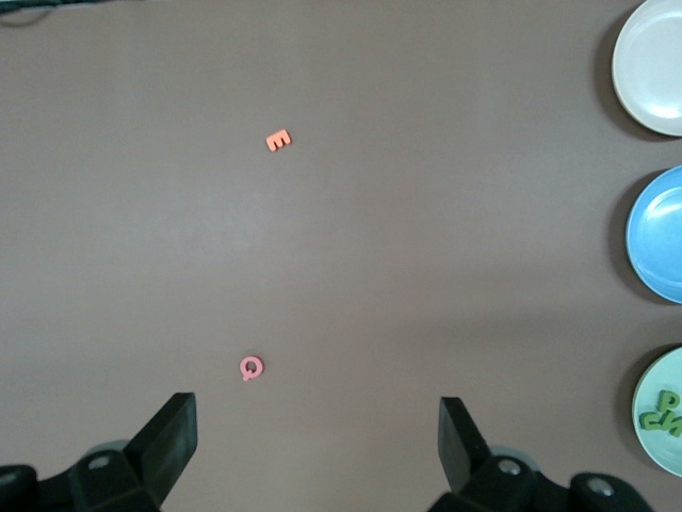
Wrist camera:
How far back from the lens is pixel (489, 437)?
0.608 metres.
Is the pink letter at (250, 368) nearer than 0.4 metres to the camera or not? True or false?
False.
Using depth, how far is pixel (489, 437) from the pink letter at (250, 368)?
0.368 metres.
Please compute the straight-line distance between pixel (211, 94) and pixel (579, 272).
0.591 metres.
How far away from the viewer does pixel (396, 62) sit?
0.586 metres.
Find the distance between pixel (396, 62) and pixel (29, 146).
0.552 metres.
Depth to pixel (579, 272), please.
0.595 metres.
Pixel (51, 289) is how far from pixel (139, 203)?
0.187 metres.
